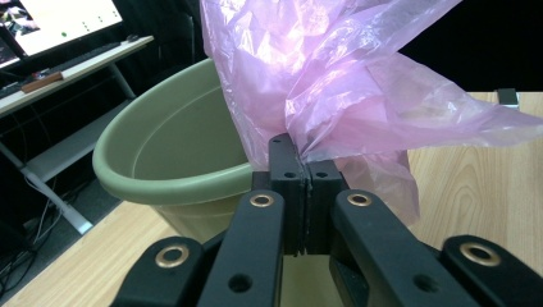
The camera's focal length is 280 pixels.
What distance is pixel (35, 33) from the camera at?
=> About 153 cm
Which has the larger distance to the camera, the monitor @ (56, 26) or pixel (82, 191)?
=> Pixel (82, 191)
Report the depth value at the bag @ (333, 83).
=> About 11 cm
What is the Euclidean distance between pixel (199, 54) and the monitor @ (56, 26)?
=> About 81 cm
Can you tell how far pixel (313, 90) is from the camera?
=> About 11 cm
Depth estimate for pixel (494, 156), please.
=> About 33 cm
Kindly provide the distance between pixel (509, 239) and the bag @ (333, 83).
=> About 27 cm
